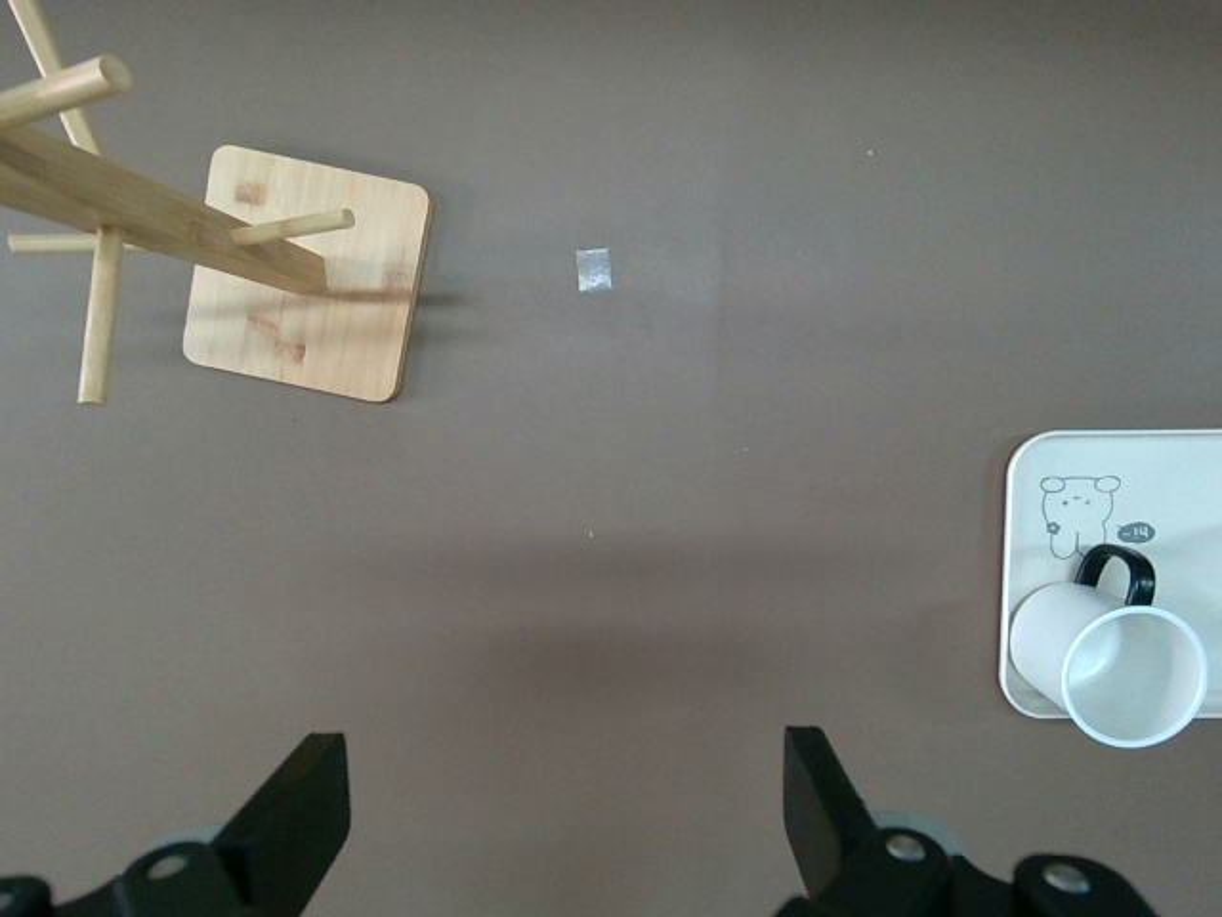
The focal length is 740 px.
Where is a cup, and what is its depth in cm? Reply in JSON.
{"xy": [1117, 663], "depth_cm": 55.5}
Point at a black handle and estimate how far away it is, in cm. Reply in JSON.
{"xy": [1096, 558], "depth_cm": 53.4}
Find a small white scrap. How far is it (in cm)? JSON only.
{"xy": [596, 258], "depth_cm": 54.0}
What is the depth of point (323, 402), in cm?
55.3
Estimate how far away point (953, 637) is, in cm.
56.3
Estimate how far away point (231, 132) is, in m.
0.535
